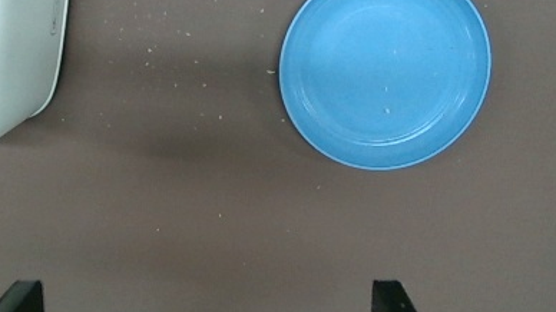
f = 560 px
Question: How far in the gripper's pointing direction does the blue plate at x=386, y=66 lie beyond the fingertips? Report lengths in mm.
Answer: It's 379 mm.

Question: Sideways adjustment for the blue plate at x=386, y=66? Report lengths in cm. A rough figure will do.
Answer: 15 cm right, approximately.

